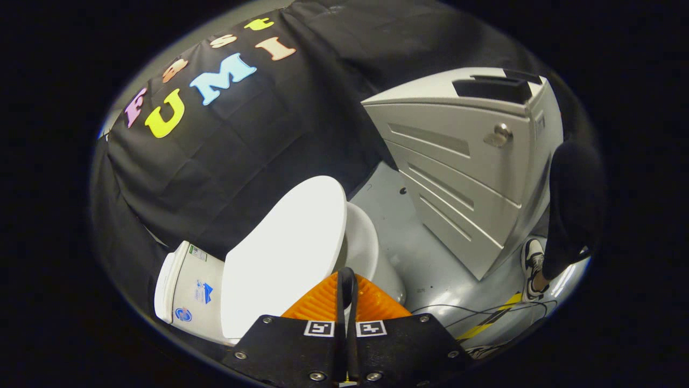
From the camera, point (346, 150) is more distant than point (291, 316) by 0.99 m.
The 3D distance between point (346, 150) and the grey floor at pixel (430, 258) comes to 0.85 m.
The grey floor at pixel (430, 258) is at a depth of 0.53 m.
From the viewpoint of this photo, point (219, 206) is 0.82 m away.
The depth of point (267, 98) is 0.73 m.
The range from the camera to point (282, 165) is 0.91 m.
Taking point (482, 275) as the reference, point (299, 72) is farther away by 0.39 m.
